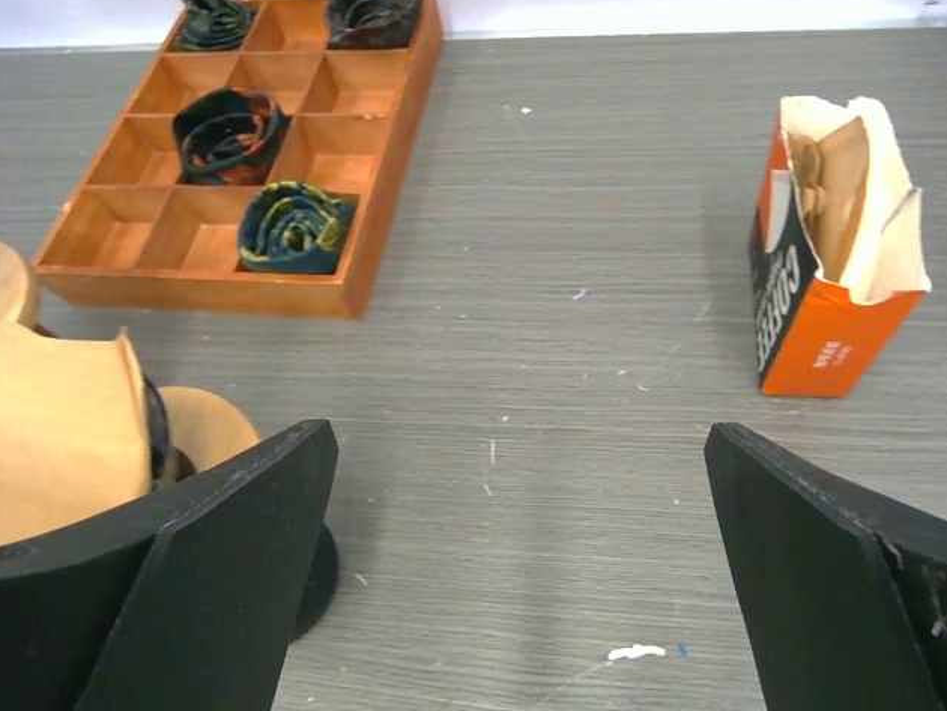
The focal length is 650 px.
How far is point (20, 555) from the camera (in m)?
0.074
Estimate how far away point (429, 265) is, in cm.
51.8
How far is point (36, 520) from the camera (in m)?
0.219
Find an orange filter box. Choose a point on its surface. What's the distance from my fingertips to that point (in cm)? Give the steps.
Where the fingertips would meet: pixel (515, 437), depth: about 14.9 cm
Orange filter box: pixel (835, 244), depth: about 33.0 cm
Forward = object depth - fingertip depth = 33.0 - 14.9 = 18.1 cm
Right of the fingertips: about 15.9 cm
Down from the fingertips: about -7.6 cm
Distance = sqrt(forward^2 + right^2 + down^2) = sqrt(18.1^2 + 15.9^2 + (-7.6)^2) = 25.3 cm
